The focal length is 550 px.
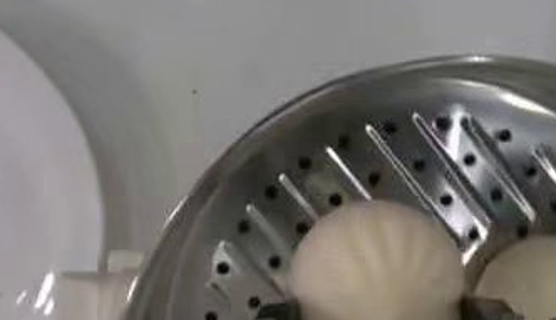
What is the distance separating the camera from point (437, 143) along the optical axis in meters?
0.280

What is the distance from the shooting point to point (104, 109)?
1.435 feet

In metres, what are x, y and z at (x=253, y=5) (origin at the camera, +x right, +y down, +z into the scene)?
(-0.016, -0.114, 0.424)

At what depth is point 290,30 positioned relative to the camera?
16.74 inches

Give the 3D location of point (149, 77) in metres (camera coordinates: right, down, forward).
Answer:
(-0.092, -0.060, 0.433)

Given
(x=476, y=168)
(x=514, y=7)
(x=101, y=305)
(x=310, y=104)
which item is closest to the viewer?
(x=310, y=104)

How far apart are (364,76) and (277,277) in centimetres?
12.9

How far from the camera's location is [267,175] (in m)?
0.285

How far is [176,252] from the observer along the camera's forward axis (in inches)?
10.35

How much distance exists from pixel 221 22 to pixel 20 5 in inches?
5.51

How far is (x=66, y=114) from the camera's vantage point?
1.347ft

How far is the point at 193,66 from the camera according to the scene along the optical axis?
0.431 m

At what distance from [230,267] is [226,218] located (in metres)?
0.028

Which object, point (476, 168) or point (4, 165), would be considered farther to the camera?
point (4, 165)

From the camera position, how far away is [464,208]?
0.932 ft

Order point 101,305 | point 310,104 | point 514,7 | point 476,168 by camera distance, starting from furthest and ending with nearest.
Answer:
1. point 514,7
2. point 476,168
3. point 101,305
4. point 310,104

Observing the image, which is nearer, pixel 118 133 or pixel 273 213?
pixel 273 213

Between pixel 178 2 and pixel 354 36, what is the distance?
131mm

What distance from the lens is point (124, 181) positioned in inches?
17.42

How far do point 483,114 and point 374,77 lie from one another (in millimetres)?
85

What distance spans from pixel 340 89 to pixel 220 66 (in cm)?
23.0

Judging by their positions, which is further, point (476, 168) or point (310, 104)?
point (476, 168)

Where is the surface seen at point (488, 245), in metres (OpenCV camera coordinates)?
(0.114, 0.046, 0.286)
